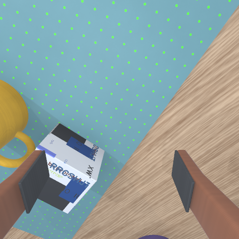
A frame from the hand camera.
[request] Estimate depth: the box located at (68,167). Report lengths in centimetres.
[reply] 20.7
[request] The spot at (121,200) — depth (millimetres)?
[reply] 317
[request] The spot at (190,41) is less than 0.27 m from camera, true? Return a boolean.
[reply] True
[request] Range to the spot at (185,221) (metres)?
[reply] 0.328
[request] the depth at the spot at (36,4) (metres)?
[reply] 0.199
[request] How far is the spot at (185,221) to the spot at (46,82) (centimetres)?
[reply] 33.6
